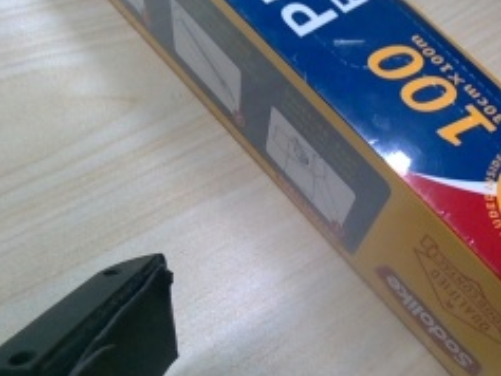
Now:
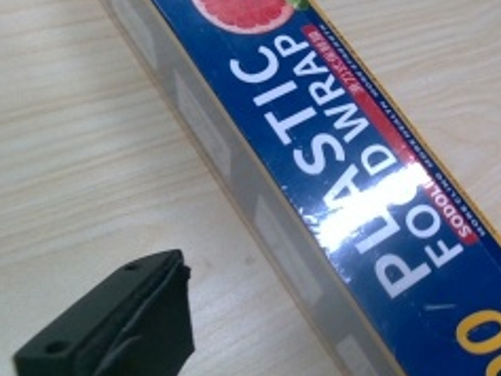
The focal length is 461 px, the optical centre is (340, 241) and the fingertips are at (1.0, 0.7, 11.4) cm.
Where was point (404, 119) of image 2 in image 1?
out of view
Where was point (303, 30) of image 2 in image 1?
out of view
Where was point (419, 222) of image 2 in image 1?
out of view
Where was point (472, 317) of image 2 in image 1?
[383, 50]
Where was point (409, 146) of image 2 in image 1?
out of view
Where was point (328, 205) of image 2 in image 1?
out of view
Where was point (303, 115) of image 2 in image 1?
out of view
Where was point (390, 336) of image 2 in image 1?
[300, 65]
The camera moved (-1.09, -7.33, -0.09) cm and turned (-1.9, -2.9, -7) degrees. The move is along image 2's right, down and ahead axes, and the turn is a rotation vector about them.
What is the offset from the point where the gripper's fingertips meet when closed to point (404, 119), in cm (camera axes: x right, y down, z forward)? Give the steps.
Same point in image 1: out of view, so can't triangulate
Depth ≈ 14.0 cm
Right of the camera = (x − centre x) × depth / focal length = (404 − 340) × 14.0 / 461 = 1.9 cm
Down from the camera = (y − centre y) × depth / focal length = (119 − 241) × 14.0 / 461 = -3.7 cm
From the fingertips = (right, down, depth) − fingertips = (1.9, -3.7, 14.0) − (1.0, 0.7, 11.4) = (0.9, -4.4, 2.6) cm
Would the fingertips close on that exact spot? no
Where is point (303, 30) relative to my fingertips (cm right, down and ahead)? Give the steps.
Same point in image 1: out of view, so can't triangulate
Depth ≈ 14.2 cm
Right of the camera = (x − centre x) × depth / focal length = (303 − 340) × 14.2 / 461 = -1.1 cm
Down from the camera = (y − centre y) × depth / focal length = (30 − 241) × 14.2 / 461 = -6.5 cm
From the fingertips = (right, down, depth) − fingertips = (-1.1, -6.5, 14.2) − (1.0, 0.7, 11.4) = (-2.1, -7.2, 2.8) cm
Would the fingertips close on that exact spot? no
